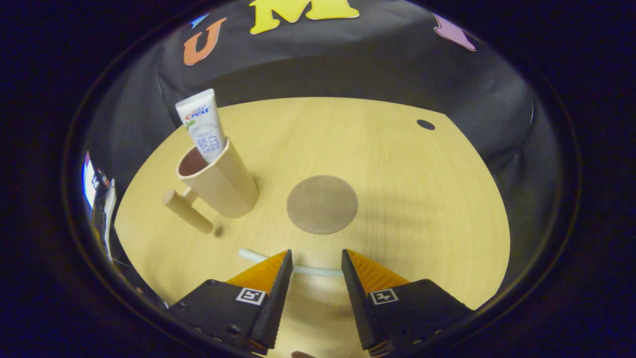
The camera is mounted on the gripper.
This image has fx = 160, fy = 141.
Prompt: does pixel (229, 206) sit closer to the lens than pixel (448, 165) does
Return a boolean.
Response: True

Prompt: From this vantage point, how far off is pixel (259, 213)?
Response: 8.2 in

Prompt: Is pixel (313, 144) at less than 20 in from the camera? Return a boolean.
Response: True

